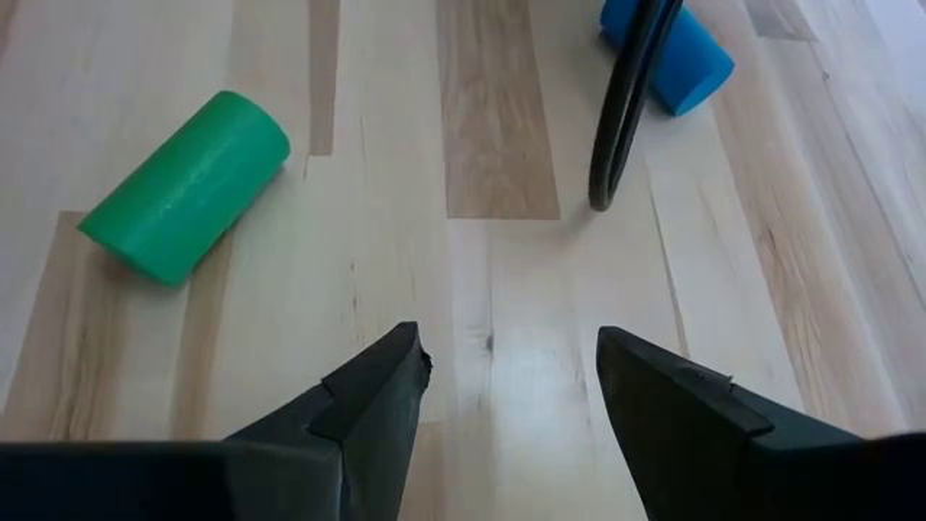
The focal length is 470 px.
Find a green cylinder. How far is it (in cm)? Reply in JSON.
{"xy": [165, 214], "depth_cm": 13.7}
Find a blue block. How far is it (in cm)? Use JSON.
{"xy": [692, 71], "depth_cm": 19.9}
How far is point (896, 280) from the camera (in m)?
0.209
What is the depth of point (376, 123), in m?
0.191
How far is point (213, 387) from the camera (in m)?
0.144
